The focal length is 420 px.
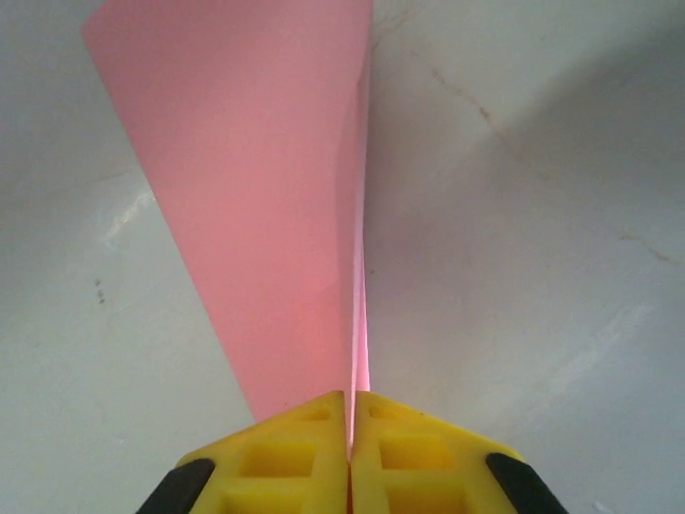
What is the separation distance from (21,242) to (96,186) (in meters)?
0.03

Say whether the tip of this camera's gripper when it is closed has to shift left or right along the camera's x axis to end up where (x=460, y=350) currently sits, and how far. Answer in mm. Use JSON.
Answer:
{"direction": "right", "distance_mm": 29}

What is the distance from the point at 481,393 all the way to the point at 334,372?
39 millimetres

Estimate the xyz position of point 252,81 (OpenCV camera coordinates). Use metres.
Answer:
(-0.026, -0.049, 0.119)

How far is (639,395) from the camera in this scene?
4.15 inches

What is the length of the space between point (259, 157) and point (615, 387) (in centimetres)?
11.1

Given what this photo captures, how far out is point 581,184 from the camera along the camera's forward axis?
0.11 metres

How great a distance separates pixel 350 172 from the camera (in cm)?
11.5

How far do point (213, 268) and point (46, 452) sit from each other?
7.2 centimetres

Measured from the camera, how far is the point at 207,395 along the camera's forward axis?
0.378 feet

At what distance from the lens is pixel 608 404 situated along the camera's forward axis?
4.18 inches

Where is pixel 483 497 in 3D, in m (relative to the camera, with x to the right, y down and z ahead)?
(0.018, 0.032, 0.055)

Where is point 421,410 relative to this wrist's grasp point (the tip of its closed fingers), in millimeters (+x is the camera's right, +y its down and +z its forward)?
(19, 6, 17)

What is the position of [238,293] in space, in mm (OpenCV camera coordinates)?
(-29, 10, 116)

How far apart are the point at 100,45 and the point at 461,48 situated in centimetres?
10.5

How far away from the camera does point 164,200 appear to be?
119mm

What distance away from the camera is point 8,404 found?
120 mm

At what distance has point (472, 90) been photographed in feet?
0.37

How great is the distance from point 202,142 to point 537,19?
9.8cm

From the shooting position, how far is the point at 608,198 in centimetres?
10.9

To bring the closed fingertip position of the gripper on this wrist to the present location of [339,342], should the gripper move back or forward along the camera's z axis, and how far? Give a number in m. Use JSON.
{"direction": "forward", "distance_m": 0.019}

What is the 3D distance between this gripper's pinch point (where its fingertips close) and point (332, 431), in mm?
22
